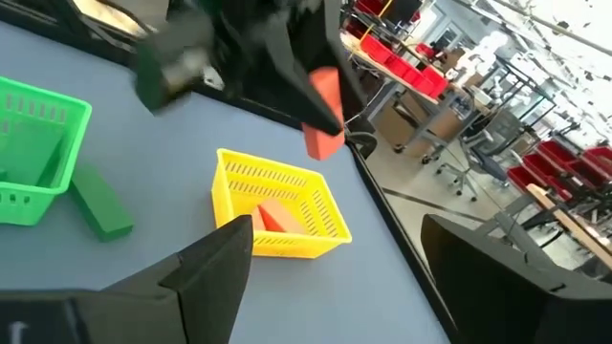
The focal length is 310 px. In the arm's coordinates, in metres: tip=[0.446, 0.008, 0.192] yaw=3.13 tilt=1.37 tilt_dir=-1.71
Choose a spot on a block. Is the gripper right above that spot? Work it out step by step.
Block: at (109, 220)
Where the gripper would land: below the image
Gap right in the image ≈ -0.101 m
Gap up in the image ≈ 0.110 m
Image right, in the arm's axes = (cos(yaw), sin(yaw)) = (cos(3.13), sin(3.13)) = (-1.000, 0.012)
Image up, in the arm's axes = (-sin(yaw), cos(yaw)) = (-0.012, -1.000)
Move = gap right × image right + gap up × image up = -0.101 × (-1.000, 0.012) + 0.110 × (-0.012, -1.000) = (0.100, -0.111) m
New position = tip + move = (0.446, 0.008) + (0.100, -0.111) = (0.546, -0.103) m
Length of the move = √(0.100² + (-0.111)²) = 0.149 m
Lined up (within 0.02 m)? 0.149 ≥ 0.02, so no
